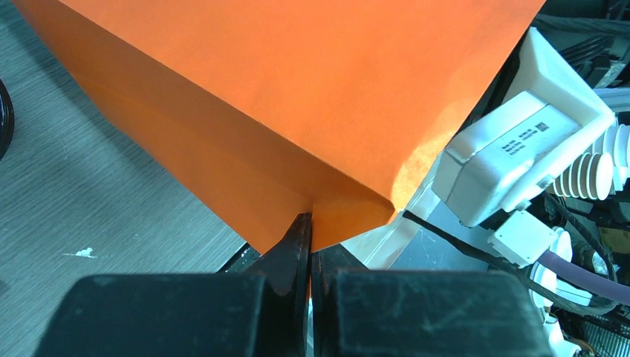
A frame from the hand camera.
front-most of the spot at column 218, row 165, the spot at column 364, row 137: the spot at column 364, row 137
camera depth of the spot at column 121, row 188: 0.278 m
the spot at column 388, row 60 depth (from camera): 0.098 m
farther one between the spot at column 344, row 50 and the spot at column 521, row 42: the spot at column 521, row 42
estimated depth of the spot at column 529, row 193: 0.112 m
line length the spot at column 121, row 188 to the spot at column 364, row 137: 0.263 m
